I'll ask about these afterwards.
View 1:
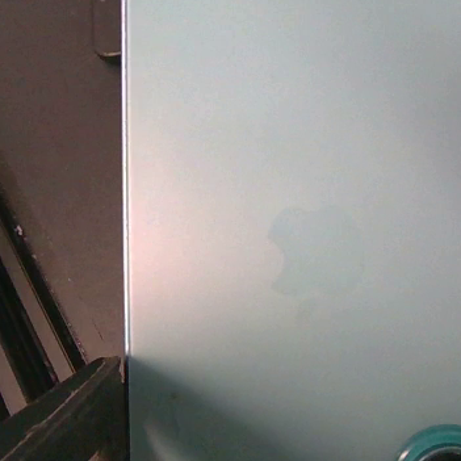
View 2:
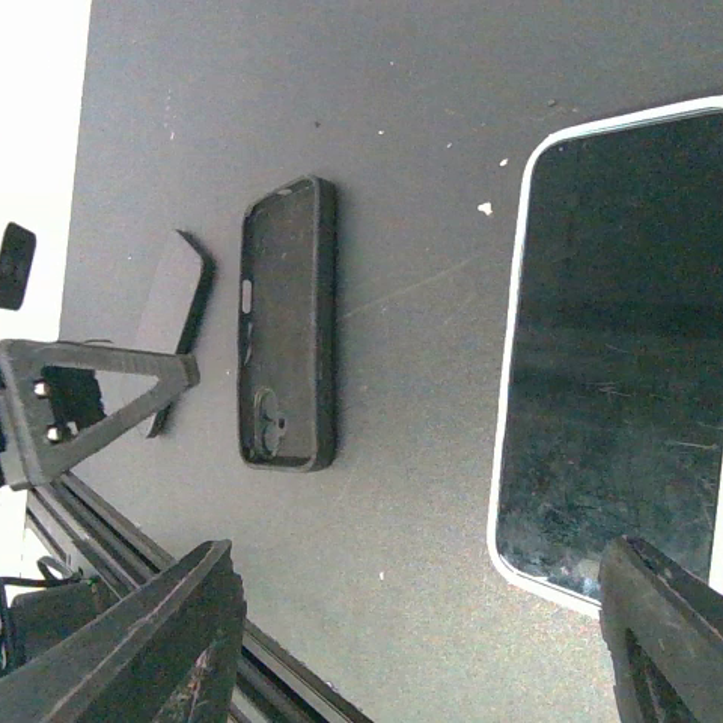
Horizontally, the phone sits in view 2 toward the right.
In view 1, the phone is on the right.
